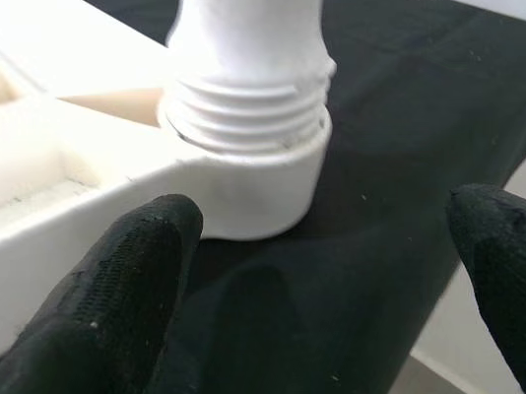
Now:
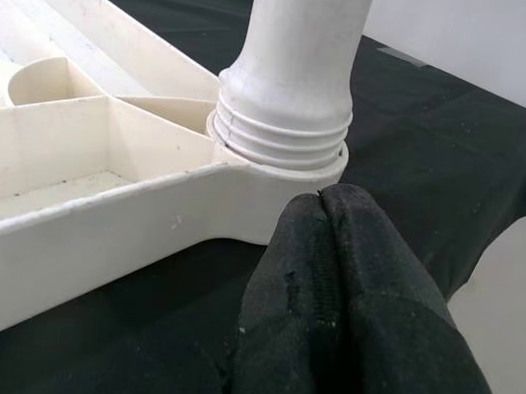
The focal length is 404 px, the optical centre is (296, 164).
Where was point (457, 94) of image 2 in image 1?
[462, 20]
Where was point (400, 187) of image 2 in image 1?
[409, 129]
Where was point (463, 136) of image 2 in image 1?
[473, 65]
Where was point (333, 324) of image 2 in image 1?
on the gripper
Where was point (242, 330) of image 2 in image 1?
on the gripper
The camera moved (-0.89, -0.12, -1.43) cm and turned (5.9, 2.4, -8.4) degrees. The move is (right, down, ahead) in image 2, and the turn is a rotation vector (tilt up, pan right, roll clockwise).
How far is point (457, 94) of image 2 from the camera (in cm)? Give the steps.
Same point in image 1: (462, 20)
Lens distortion: small
Corrected for the turn = (462, 20) rotated by (-5.9, -2.4, 8.4) degrees = (454, 90)
Disparity in y = 90 − 94 = -4 px, too small to triangulate
Estimated depth ≈ 48.0 cm
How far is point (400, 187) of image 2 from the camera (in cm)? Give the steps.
Same point in image 1: (409, 129)
Lens distortion: small
Corrected for the turn = (409, 129) rotated by (-5.9, -2.4, 8.4) degrees = (392, 186)
Disparity in x = 392 − 400 = -8 px, too small to triangulate
Estimated depth ≈ 27.2 cm
